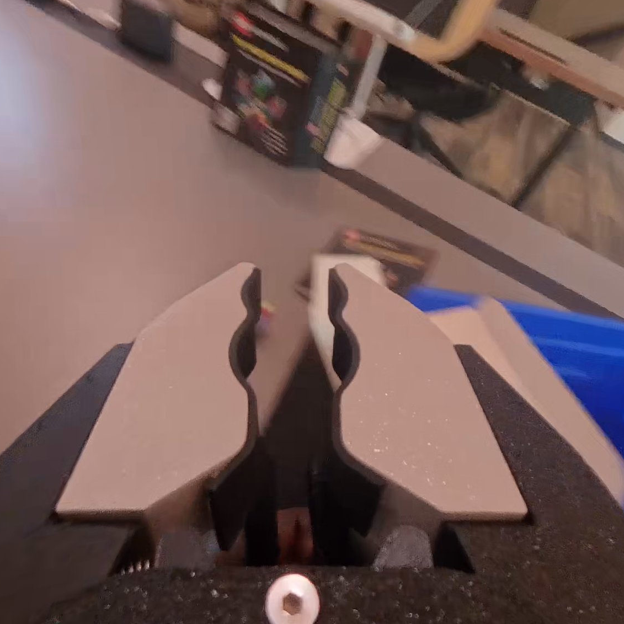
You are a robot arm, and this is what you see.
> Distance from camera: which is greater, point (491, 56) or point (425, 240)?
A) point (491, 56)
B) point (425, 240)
A
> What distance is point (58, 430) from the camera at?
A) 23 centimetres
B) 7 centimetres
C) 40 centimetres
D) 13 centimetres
B
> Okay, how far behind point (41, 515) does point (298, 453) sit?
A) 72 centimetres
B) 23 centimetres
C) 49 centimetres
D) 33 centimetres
B
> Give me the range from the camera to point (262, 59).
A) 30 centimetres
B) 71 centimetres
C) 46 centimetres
C
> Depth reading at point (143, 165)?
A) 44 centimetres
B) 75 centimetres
A
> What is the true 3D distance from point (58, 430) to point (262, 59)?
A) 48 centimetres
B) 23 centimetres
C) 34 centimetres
A
